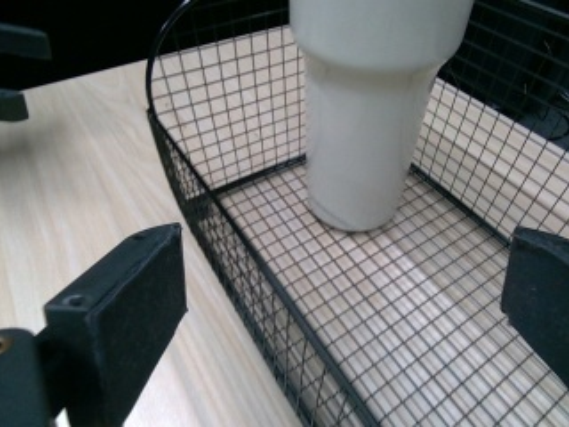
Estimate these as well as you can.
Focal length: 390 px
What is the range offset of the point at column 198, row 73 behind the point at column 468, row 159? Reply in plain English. The distance from the camera to the point at column 198, row 73 minus the distance to the point at column 468, row 159 comes out to 0.123 metres.
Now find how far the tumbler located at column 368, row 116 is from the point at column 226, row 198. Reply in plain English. The estimated distance from the tumbler located at column 368, row 116 to the point at column 226, row 198 is 0.164 metres.
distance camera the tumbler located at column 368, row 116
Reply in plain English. The range from the camera to the tumbler located at column 368, row 116 is 0.222 metres.
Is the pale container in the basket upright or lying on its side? It is upright.
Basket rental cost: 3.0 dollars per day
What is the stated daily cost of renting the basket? The stated rental cost is 3.0 dollars per day.
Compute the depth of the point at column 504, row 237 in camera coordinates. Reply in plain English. The distance from the camera to the point at column 504, row 237 is 0.301 metres.
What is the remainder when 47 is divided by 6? The remainder is 5.
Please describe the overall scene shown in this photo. A black wire mesh basket rests on a light wood-grain surface, and a pale, tumbler-like container stands inside it. Dark gripper fingers are visible at the left and right edges, and the background is mostly dark.
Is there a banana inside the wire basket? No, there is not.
